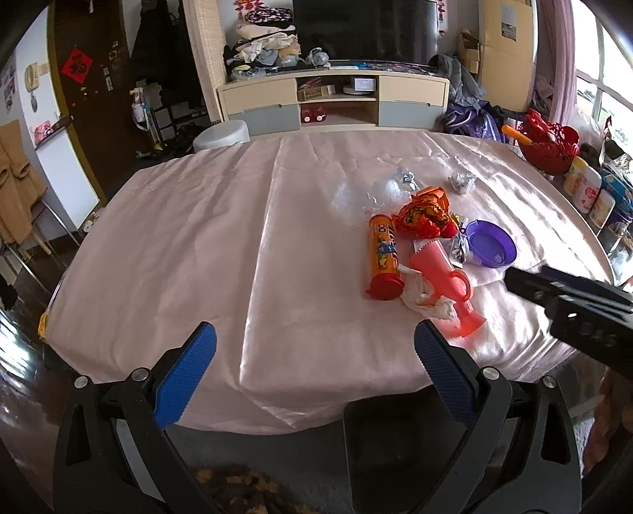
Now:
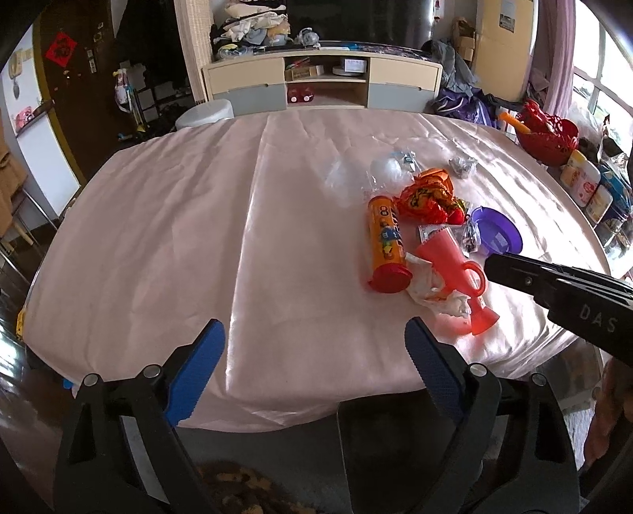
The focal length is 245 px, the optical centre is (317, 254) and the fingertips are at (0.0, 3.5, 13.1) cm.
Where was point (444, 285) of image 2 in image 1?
[434, 291]
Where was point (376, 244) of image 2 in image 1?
[374, 257]
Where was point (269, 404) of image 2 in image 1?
[277, 396]
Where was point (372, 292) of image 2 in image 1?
[370, 299]
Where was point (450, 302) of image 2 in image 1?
[439, 307]
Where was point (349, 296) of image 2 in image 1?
[350, 303]
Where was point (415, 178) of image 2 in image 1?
[412, 196]
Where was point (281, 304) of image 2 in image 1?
[290, 309]
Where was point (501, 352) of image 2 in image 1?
[491, 354]
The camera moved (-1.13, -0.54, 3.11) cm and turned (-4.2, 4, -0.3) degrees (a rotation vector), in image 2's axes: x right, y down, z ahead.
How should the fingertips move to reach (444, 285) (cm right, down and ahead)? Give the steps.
Match in image 1: (434, 291)
Lens distortion: too large to triangulate
Depth ≈ 16.8 cm
Right of the camera ≈ 9.8 cm
Down from the camera ≈ 2.4 cm
Offset = (right, down, depth) − fingertips = (9.8, 2.4, 16.8) − (0.0, 3.5, 13.1) = (9.8, -1.1, 3.7) cm
Between the fingers? no
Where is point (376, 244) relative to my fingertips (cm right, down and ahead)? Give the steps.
Match in image 1: (374, 257)
Lens distortion: small
Corrected for the turn = (374, 257) rotated by (4.2, -4, 0.3) degrees = (356, 239)
Parallax in x = 356 − 376 = -20 px
Pixels from centre = 356 − 317 = 39 px
Depth = (focal length × move right − pixels from centre × move ahead) ÷ parallax = (245 × (-1.13) − 39 × 3.11) ÷ (-20) = (-276.85 − 121.29) ÷ (-20) = -398.14 ÷ (-20) = 19.9 cm
Right of the camera = (x − centre x) × depth ÷ focal length = (376 − 317) × 19.9 ÷ 245 = 4.8 cm
Down from the camera = (y − centre y) × depth ÷ focal length = (244 − 254) × 19.9 ÷ 245 = -0.8 cm
Offset = (right, down, depth) − fingertips = (4.8, -0.8, 19.9) − (0.0, 3.5, 13.1) = (4.8, -4.3, 6.8) cm
Between the fingers? no
